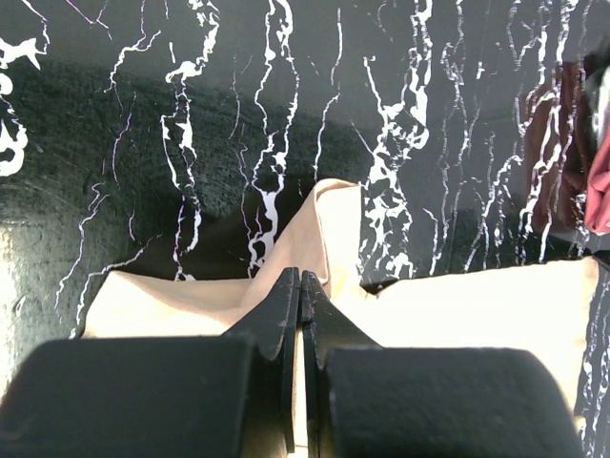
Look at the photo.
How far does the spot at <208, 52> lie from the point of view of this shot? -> 22.9cm
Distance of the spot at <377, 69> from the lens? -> 29.1cm
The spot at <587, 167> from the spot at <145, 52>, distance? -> 51.2cm
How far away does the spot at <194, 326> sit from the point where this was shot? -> 22.7cm
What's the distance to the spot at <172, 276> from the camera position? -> 23.7cm
